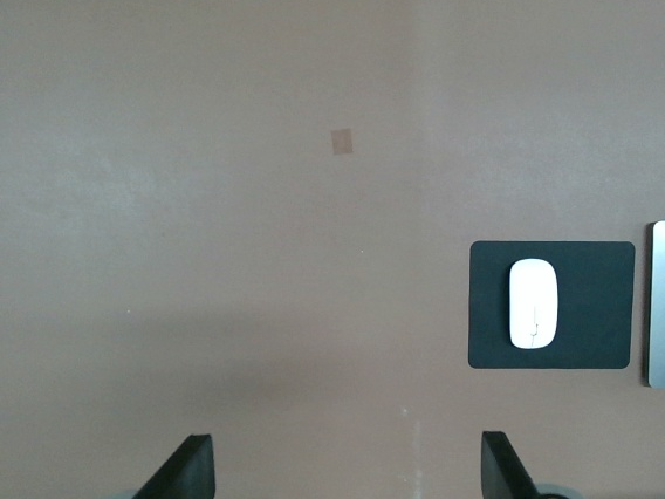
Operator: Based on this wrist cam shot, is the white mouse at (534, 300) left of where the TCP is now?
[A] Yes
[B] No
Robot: B
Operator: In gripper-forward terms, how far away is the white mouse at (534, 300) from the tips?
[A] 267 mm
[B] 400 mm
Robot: B
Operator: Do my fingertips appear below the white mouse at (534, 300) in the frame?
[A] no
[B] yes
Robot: B
